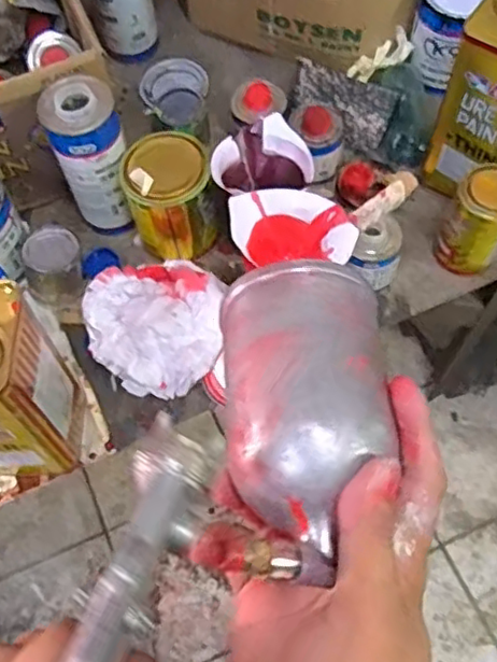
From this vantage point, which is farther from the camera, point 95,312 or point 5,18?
point 5,18

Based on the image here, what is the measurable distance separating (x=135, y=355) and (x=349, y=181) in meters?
0.37

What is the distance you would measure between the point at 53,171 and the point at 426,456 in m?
0.72

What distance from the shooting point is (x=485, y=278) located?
0.83 metres

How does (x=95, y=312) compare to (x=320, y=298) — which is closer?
(x=320, y=298)

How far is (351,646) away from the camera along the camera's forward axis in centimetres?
22.7

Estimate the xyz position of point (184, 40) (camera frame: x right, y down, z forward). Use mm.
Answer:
(-103, -462, 1056)

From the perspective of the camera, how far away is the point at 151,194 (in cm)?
75.2

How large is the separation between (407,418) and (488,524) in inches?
48.58

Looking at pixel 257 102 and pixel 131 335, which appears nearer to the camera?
pixel 131 335

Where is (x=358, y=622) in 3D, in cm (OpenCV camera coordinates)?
(3.6, 9.7, 22.9)

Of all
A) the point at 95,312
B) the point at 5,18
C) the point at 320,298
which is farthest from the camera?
the point at 5,18

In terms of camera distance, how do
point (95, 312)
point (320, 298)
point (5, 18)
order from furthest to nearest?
point (5, 18), point (95, 312), point (320, 298)

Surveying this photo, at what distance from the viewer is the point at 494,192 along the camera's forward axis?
0.73 m

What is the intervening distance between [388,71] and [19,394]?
2.260 ft

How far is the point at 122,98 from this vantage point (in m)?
0.99

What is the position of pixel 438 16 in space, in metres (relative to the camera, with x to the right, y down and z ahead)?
(0.243, -0.405, 0.871)

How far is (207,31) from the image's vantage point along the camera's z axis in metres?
1.06

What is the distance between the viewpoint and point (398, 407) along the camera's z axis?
293 mm

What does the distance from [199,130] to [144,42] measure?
0.629ft

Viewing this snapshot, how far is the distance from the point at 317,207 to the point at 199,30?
19.49 inches

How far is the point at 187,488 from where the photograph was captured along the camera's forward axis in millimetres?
238

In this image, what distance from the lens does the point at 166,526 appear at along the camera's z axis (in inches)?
9.12
